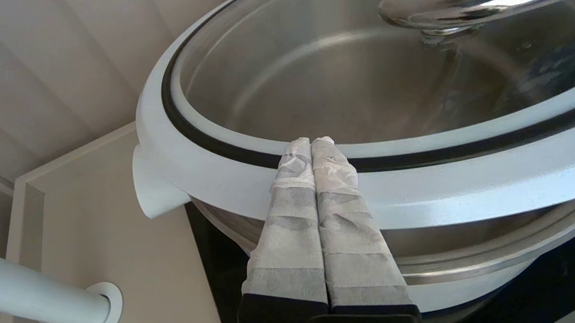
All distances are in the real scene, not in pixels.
The spot at (36, 108) and the spot at (3, 158) are 8.6 cm apart.
The z-distance from the camera to the spot at (98, 80) is 38.0 cm.
In this photo, of the spot at (228, 312) and the spot at (110, 65), the more distant one is the spot at (110, 65).
The spot at (37, 229) is at a depth of 37.8 cm.
